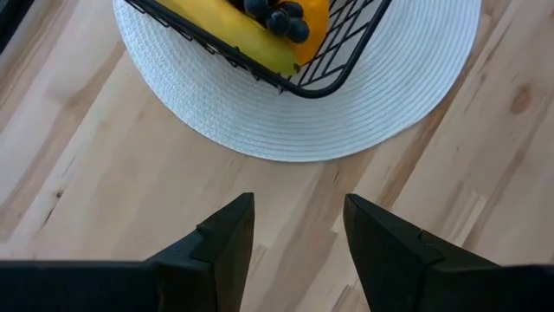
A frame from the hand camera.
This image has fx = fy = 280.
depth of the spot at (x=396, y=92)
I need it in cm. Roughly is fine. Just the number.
28
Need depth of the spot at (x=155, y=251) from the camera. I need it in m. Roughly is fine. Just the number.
0.28
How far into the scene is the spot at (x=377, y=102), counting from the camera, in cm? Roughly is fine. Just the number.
28
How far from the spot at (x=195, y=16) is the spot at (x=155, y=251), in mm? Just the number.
218
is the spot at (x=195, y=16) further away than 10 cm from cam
yes
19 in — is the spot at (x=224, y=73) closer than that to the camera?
yes
